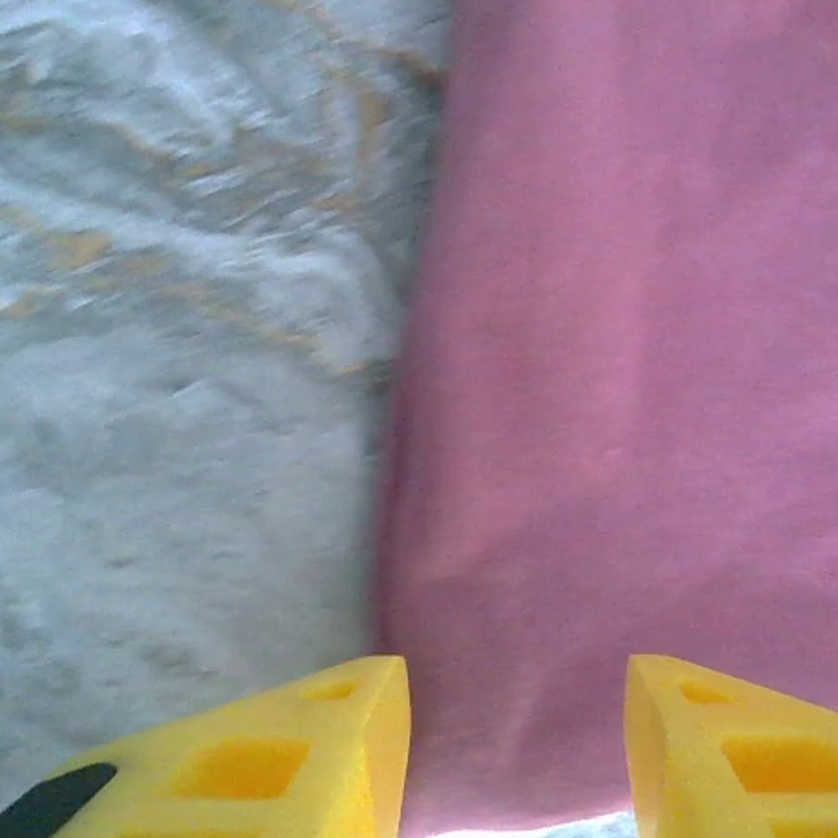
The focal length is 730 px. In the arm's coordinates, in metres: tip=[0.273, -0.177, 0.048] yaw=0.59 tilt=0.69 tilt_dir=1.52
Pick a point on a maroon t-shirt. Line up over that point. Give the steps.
Maroon t-shirt: at (738, 384)
Spot straight below the gripper: (440, 652)
Error right in the image ≈ 0.064 m
Error up in the image ≈ 0.047 m
Image right, in the arm's axes = (cos(yaw), sin(yaw)) = (cos(0.59), sin(0.59)) = (0.831, 0.556)
Image up, in the arm's axes = (-sin(yaw), cos(yaw)) = (-0.556, 0.831)
Move = error right · image right + error up · image up = 0.064 · (0.831, 0.556) + 0.047 · (-0.556, 0.831) = (0.027, 0.075) m
New position = tip + move = (0.273, -0.177) + (0.027, 0.075) = (0.300, -0.102) m
Distance to move = √(0.027² + 0.075²) = 0.080 m
Already lined up (within 0.02 m)? 0.080 ≥ 0.02, so no
